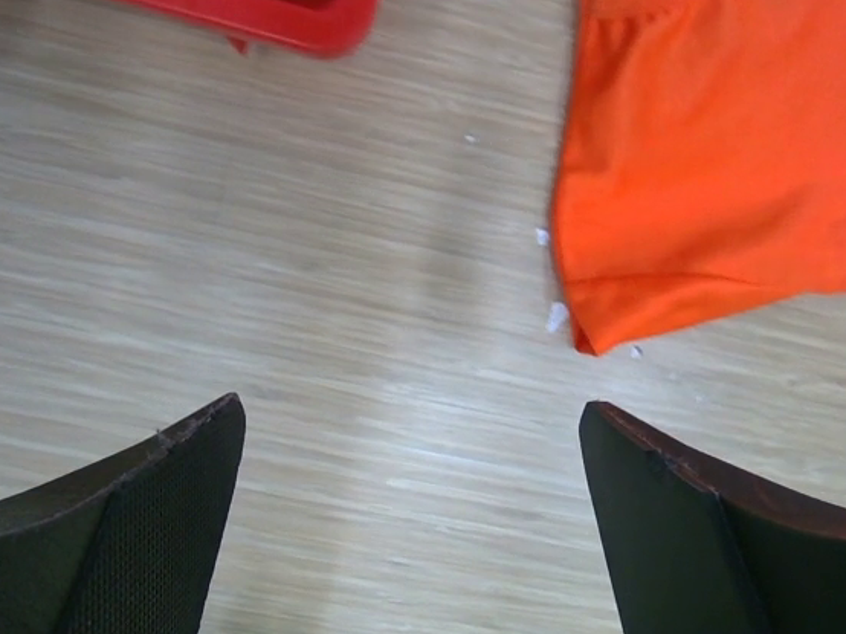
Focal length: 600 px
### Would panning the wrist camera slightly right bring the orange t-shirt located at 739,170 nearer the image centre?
Yes

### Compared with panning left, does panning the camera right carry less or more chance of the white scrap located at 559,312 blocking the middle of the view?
More

